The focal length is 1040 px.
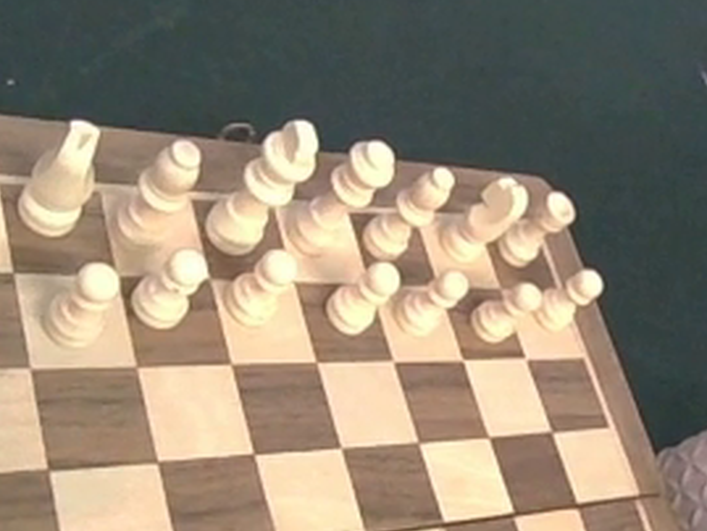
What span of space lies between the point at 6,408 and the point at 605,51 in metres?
0.41

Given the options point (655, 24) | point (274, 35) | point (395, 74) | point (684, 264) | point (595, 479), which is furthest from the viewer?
point (655, 24)

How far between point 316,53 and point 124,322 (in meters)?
0.19

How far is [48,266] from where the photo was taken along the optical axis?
0.30 meters

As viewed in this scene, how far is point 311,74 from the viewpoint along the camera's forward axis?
0.44m

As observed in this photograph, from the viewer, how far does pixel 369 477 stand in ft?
1.04

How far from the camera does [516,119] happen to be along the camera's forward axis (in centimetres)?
50.0

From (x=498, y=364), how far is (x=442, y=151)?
0.398 ft

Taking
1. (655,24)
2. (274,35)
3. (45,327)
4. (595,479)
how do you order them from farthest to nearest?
(655,24)
(274,35)
(595,479)
(45,327)

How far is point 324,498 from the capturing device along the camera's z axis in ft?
1.00

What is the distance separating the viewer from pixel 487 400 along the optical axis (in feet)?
1.18

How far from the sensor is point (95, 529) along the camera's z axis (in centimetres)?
26.4

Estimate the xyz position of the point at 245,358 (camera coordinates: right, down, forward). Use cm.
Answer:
(-3.3, 2.9, 31.7)

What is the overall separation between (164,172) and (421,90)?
0.20 meters

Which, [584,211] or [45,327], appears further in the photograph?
[584,211]

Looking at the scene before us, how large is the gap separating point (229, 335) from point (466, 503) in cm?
9.5

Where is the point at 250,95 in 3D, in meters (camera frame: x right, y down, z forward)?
(-0.040, -0.065, 0.415)

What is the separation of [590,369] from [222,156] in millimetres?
161

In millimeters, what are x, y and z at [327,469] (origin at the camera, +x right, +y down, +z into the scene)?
(-8, 62, 311)

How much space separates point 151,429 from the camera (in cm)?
28.7

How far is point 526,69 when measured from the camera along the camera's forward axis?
527mm

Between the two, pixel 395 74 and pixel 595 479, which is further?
pixel 395 74
